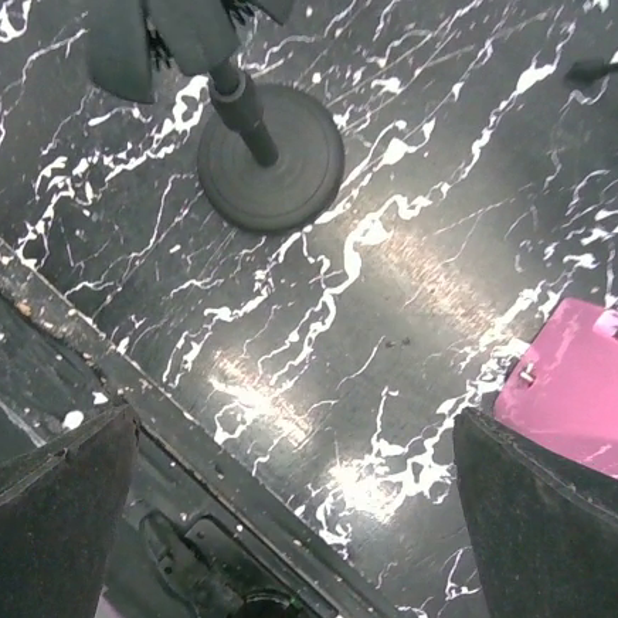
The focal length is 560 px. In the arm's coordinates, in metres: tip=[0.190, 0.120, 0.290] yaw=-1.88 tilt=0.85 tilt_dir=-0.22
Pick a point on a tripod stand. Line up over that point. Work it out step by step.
Tripod stand: pixel (588, 74)
Going straight down, the gripper lands at: (330, 366)
Offset right in the picture ≈ 0.183 m
Offset up in the picture ≈ 0.210 m
Picture right, in the arm's axes = (cos(yaw), sin(yaw)) = (cos(-1.88), sin(-1.88)) = (-0.304, -0.953)
Picture up, in the arm's axes = (-sin(yaw), cos(yaw)) = (0.953, -0.304)
Move = offset right × picture right + offset up × picture up = 0.183 × (-0.304, -0.953) + 0.210 × (0.953, -0.304) = (0.144, -0.238) m
Goal = tip + move = (0.190, 0.120) + (0.144, -0.238) = (0.334, -0.118) m
Distance to move = √(0.144² + (-0.238)²) = 0.278 m
Already lined up (within 0.02 m)? 0.278 ≥ 0.02, so no
